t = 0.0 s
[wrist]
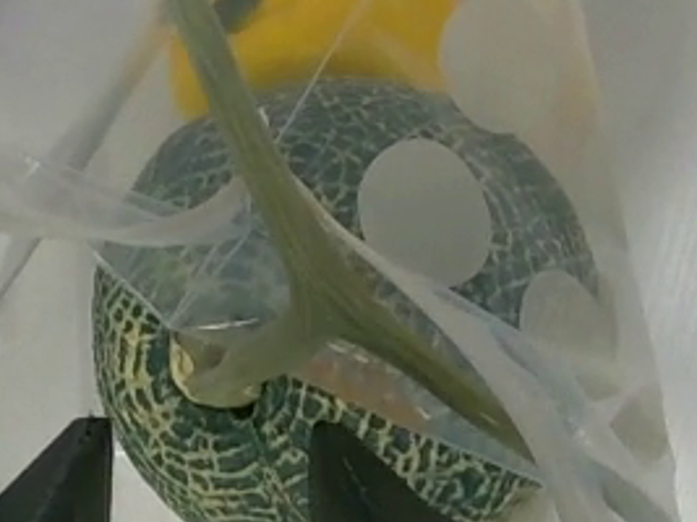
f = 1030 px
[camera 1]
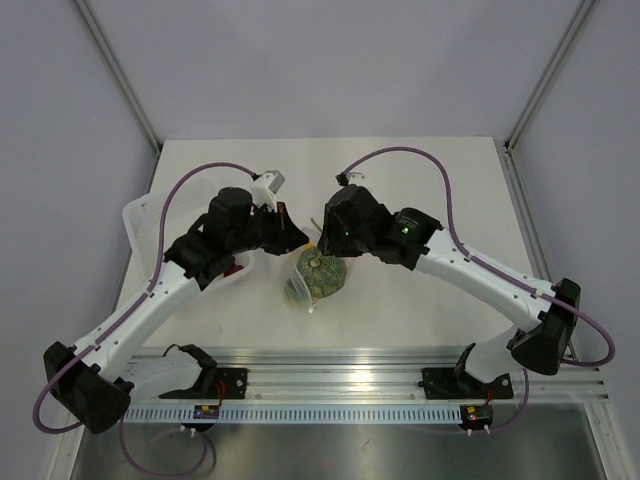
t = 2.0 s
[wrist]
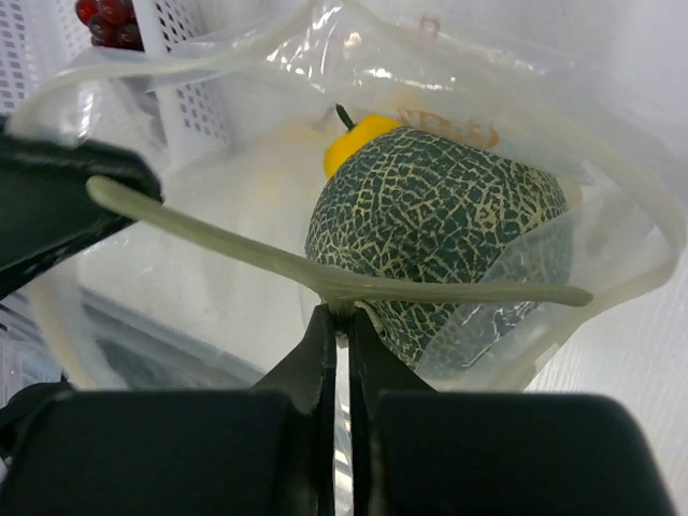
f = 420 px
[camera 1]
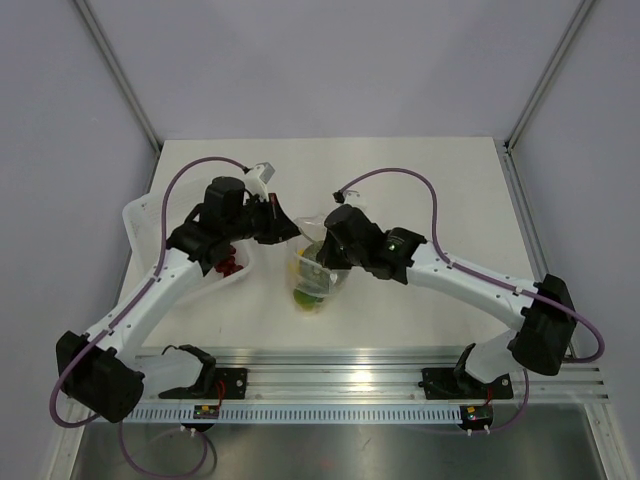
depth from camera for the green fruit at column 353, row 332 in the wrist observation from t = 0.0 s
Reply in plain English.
Somewhere near 16.0 centimetres.

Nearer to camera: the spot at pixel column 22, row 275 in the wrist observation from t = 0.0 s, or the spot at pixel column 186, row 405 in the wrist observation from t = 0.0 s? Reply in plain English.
Looks like the spot at pixel column 186, row 405 in the wrist observation from t = 0.0 s.

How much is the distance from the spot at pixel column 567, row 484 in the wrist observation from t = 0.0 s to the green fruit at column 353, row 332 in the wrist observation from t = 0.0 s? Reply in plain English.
Estimated: 4.2 centimetres.

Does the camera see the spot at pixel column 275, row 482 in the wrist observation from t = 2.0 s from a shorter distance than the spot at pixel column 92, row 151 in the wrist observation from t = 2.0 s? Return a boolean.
true

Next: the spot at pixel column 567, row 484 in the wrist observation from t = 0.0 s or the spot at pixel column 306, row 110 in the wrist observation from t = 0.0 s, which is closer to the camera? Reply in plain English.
The spot at pixel column 567, row 484 in the wrist observation from t = 0.0 s sits closer.

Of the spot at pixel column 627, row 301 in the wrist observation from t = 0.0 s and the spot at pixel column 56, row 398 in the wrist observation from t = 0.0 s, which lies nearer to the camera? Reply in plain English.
Looks like the spot at pixel column 627, row 301 in the wrist observation from t = 0.0 s.

